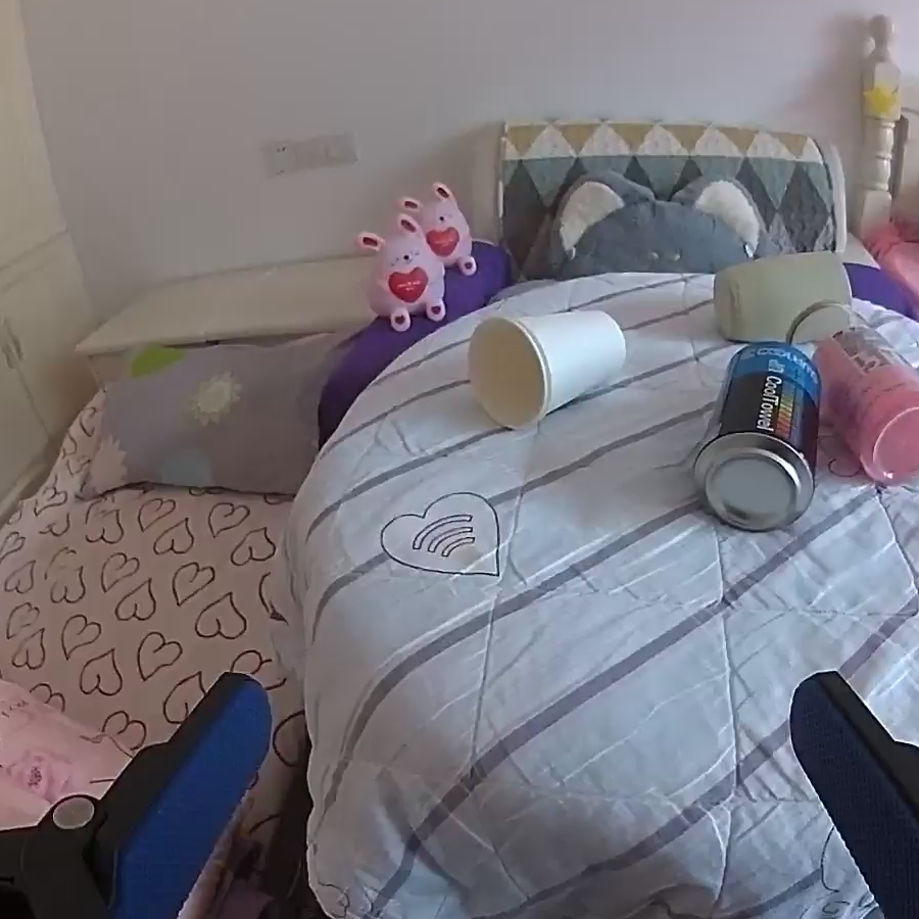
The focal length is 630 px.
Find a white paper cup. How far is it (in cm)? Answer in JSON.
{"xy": [546, 367], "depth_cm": 37.2}
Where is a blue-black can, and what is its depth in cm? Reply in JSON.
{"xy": [761, 438], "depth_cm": 29.5}
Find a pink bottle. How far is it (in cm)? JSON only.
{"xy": [883, 407], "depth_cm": 31.7}
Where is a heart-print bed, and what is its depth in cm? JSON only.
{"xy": [111, 581], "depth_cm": 92.5}
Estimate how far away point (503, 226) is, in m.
1.16
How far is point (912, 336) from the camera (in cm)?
49.6
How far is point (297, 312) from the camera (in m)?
1.26
